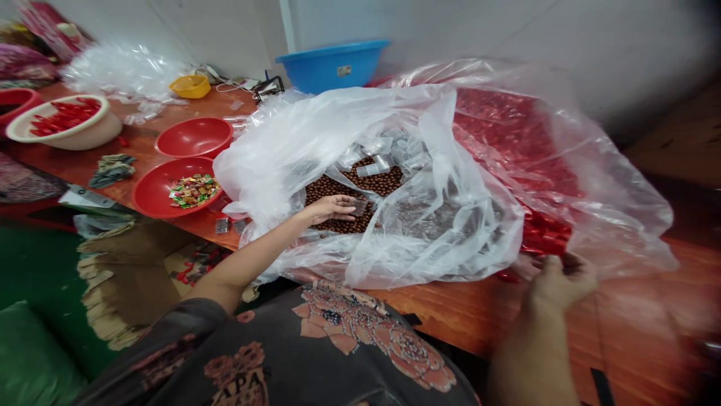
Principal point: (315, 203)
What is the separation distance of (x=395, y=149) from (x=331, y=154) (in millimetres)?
178

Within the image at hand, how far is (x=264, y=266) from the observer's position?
1.083 ft

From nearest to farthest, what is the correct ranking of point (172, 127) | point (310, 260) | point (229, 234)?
point (310, 260), point (229, 234), point (172, 127)

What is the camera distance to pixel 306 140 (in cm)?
33.8

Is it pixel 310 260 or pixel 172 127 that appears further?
pixel 172 127

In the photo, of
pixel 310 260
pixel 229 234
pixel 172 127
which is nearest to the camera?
pixel 310 260

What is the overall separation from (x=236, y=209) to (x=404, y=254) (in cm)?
37.0

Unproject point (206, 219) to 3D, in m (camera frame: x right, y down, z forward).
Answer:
(-0.314, 0.063, 0.507)

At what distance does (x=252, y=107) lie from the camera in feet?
2.504

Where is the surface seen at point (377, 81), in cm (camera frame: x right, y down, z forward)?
(20.1, -52.0, 57.3)

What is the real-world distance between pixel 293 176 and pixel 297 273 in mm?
280

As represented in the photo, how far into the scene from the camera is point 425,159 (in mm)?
426

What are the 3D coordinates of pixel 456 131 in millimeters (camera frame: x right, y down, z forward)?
(359, -241, 450)

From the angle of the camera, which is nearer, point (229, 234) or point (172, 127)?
point (229, 234)

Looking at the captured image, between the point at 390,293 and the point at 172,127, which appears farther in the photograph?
the point at 172,127

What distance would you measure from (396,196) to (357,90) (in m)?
0.282

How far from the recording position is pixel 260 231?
0.399 meters

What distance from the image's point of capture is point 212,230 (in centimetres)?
48.6

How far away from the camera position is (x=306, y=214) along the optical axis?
36.1 cm

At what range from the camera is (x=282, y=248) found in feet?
1.171

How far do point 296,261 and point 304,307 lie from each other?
0.536 feet

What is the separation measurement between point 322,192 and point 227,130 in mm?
468

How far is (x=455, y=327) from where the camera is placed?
13.63 inches
